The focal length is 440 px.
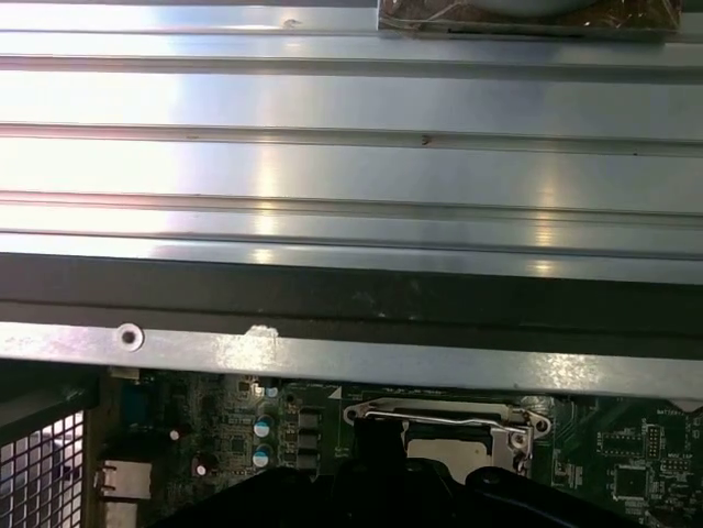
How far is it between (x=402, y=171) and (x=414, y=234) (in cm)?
3.7

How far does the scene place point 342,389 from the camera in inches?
8.68

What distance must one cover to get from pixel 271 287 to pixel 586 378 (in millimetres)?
53

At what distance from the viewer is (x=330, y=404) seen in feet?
0.724

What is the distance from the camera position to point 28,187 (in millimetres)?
250

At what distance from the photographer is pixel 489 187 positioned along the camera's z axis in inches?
9.55

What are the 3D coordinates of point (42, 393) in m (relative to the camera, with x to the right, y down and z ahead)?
(-0.107, 0.044, 0.151)

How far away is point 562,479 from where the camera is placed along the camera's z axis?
21.5cm

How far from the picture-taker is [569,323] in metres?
0.069

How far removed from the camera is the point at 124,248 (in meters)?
0.248

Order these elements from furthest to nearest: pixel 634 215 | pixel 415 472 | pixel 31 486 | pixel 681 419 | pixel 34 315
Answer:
pixel 634 215 → pixel 681 419 → pixel 31 486 → pixel 415 472 → pixel 34 315

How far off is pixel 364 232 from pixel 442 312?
0.582 ft

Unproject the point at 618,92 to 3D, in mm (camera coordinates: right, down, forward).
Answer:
(148, -96, 236)

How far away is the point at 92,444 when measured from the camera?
19.5 cm

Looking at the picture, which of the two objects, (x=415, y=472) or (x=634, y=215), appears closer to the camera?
(x=415, y=472)

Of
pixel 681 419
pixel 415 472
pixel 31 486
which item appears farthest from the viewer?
pixel 681 419

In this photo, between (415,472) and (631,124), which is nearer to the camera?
(415,472)

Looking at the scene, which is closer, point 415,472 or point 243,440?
point 415,472

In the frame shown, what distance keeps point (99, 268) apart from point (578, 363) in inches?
3.15

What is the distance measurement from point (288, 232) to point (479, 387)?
18.8 centimetres

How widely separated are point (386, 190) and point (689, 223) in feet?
0.536

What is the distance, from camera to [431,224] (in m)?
0.243

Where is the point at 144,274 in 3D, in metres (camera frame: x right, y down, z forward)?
(-0.034, 0.001, 0.071)
